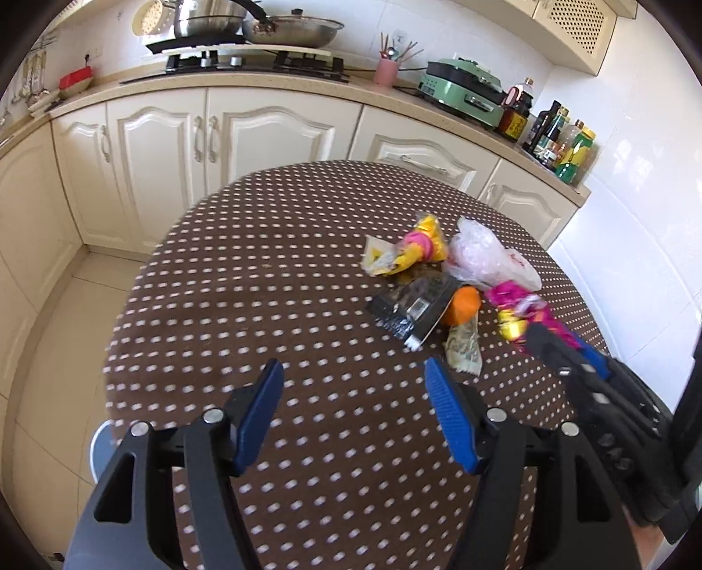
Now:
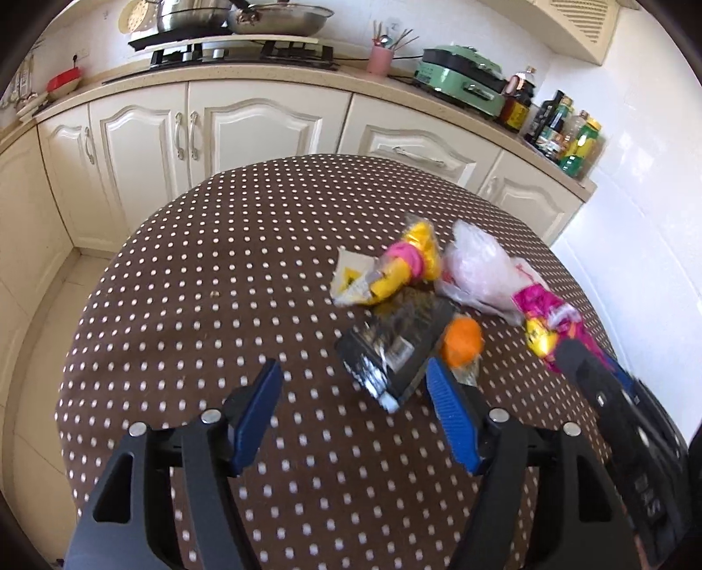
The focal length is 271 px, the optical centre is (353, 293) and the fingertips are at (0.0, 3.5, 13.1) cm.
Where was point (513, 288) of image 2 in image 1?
[508, 270]
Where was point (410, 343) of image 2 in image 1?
[427, 301]
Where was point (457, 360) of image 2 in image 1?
[462, 319]
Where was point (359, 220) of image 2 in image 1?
[378, 215]
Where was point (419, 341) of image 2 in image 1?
[433, 302]
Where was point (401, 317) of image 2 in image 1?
[417, 285]
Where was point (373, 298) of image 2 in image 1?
[396, 268]
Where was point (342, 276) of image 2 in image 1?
[370, 254]
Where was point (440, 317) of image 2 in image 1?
[449, 287]
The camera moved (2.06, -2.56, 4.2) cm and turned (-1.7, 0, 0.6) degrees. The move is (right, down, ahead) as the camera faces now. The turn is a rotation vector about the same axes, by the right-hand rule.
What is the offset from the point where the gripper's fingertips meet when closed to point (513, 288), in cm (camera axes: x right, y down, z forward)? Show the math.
Same point in image 1: (508, 270)
Lens distortion: too large to triangulate
Estimated depth ≈ 17.4 cm
Right of the camera ≈ 11.7 cm
Down from the camera ≈ -0.4 cm
From the fingertips = (right, down, depth) − fingertips = (11.7, -0.4, 17.4) − (0.0, 3.5, 13.1) = (11.7, -3.9, 4.3) cm
Between the fingers? no
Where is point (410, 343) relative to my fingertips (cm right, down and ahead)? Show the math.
Same point in image 1: (427, 301)
Lens distortion: small
Corrected for the turn = (427, 301) rotated by (1.7, 0, -0.6) degrees = (427, 292)
Shift in y = 292 − 343 = -51 px
Pixels from centre = 292 − 293 = -1 px
Depth = (focal length × move down − pixels from centre × move ahead) / shift = (271 × (-2.56) − (-1) × 4.2) / (-51) = (-693.76 − (-4.2)) / (-51) = -689.56 / (-51) = 13.5 cm
Right of the camera = (x − centre x) × depth / focal length = (410 − 353) × 13.5 / 271 = 2.8 cm
Down from the camera = (y − centre y) × depth / focal length = (343 − 293) × 13.5 / 271 = 2.5 cm
From the fingertips = (right, down, depth) − fingertips = (2.8, 2.5, 13.5) − (0.0, 3.5, 13.1) = (2.8, -1.0, 0.4) cm
Between the fingers? maybe
